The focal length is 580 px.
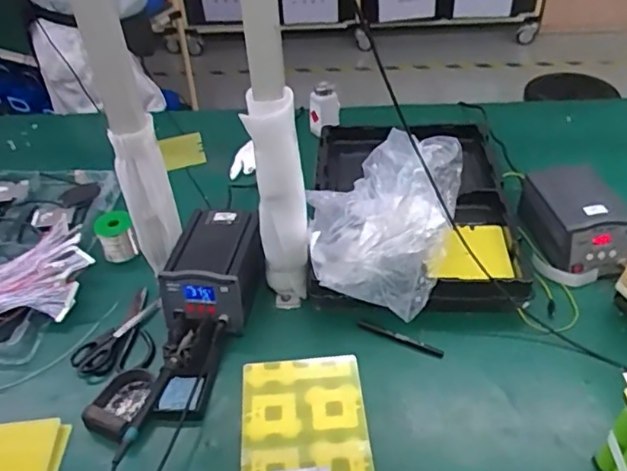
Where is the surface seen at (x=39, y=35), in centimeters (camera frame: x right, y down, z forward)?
(-66.4, -48.5, 141.9)

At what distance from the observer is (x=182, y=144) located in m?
1.329

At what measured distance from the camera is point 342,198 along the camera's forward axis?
945 millimetres

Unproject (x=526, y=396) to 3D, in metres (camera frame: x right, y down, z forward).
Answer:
(0.304, 0.229, 0.832)

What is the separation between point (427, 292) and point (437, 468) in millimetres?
247

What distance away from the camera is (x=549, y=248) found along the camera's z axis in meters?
0.976

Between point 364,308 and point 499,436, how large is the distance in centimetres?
26.6

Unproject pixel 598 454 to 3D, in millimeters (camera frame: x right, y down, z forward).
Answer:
(360, 276, 738)

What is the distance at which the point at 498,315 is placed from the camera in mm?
915

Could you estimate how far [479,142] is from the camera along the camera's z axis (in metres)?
1.205

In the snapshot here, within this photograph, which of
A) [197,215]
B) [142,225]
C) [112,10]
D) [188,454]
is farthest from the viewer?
[112,10]

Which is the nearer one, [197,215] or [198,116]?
[197,215]

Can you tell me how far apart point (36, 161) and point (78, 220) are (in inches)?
12.86

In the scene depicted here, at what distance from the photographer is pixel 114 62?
1.389 metres

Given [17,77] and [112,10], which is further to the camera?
[17,77]

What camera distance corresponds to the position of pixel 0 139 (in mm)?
1394

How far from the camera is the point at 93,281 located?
1.017 m

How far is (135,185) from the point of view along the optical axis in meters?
0.843

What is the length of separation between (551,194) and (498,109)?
38.3 centimetres

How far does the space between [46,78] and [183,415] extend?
43.37 inches

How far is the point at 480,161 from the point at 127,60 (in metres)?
0.846

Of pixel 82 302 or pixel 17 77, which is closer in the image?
pixel 82 302

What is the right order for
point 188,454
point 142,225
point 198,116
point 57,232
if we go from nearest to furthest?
1. point 188,454
2. point 142,225
3. point 57,232
4. point 198,116
